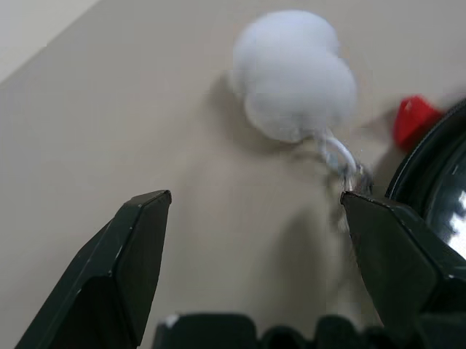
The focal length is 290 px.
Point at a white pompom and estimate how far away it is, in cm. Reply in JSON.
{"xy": [295, 73], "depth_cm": 11.6}
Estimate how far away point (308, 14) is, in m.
0.129
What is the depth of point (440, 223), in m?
0.102
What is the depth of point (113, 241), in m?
0.065
